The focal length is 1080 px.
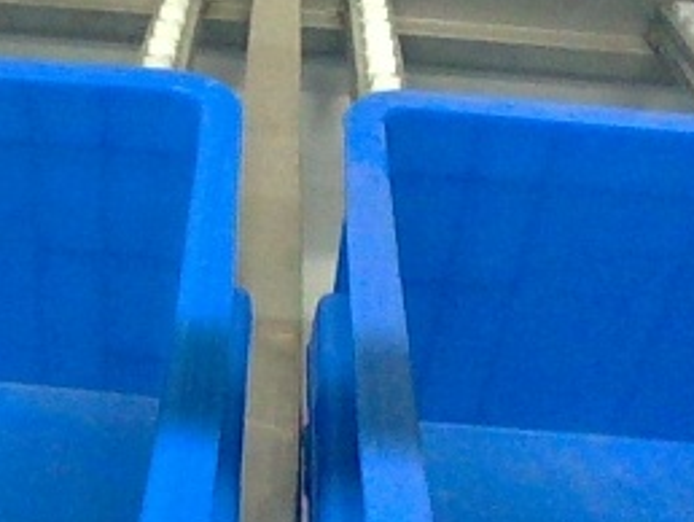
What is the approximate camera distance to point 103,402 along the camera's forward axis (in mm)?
475

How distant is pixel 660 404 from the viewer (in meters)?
0.497

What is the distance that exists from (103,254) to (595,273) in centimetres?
20.1

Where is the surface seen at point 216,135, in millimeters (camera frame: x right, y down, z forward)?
(-46, -43, 373)

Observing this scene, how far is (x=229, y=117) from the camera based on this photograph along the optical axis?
0.384 m

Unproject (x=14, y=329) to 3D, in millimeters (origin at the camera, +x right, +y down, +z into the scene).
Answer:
(-147, 30, 459)

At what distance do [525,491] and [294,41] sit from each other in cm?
47.4

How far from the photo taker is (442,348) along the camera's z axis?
47.0 centimetres

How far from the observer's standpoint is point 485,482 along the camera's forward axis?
47.4 cm

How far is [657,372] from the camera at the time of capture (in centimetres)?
48.6

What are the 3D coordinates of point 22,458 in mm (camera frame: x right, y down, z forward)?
(-139, 86, 443)

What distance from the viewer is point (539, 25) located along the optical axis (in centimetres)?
109.6

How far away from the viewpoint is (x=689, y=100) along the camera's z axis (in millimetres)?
1015

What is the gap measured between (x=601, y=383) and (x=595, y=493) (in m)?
0.048

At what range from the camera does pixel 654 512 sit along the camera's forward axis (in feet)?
1.564
